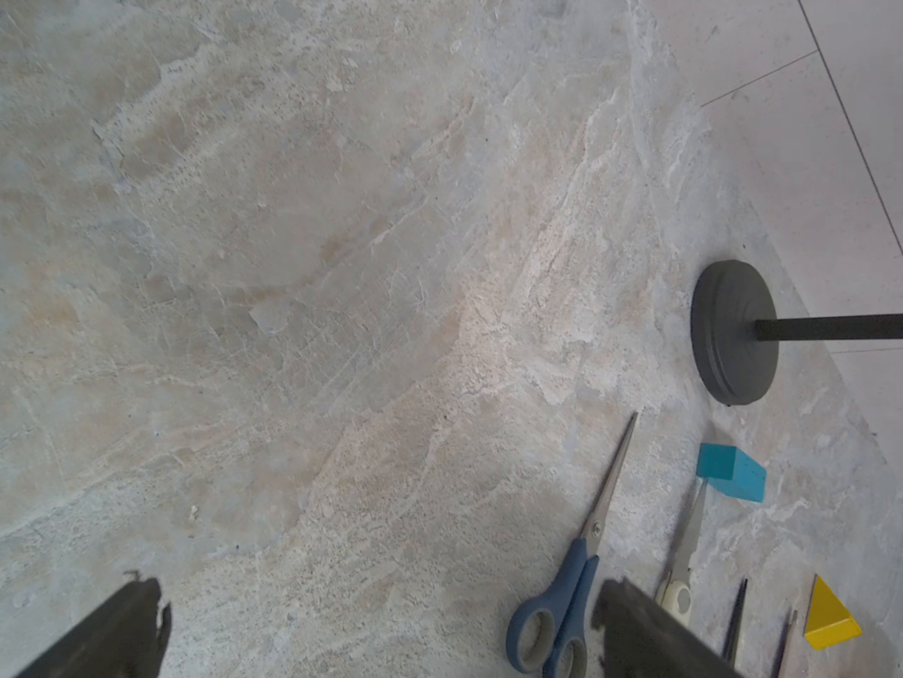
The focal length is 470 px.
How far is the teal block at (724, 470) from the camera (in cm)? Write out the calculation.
Actual size ~ 5.2 cm
Edge pixels: (697, 465), (765, 478)
Size in pixels = sqrt((765 - 697)**2 + (478 - 465)**2) = 69 px
Distance from the camera = focal length * actual size / size in pixels = 470 * 5.2 / 69 = 35.4 cm
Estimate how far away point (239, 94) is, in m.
0.201
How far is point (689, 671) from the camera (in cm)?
6.6
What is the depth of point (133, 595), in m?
0.088
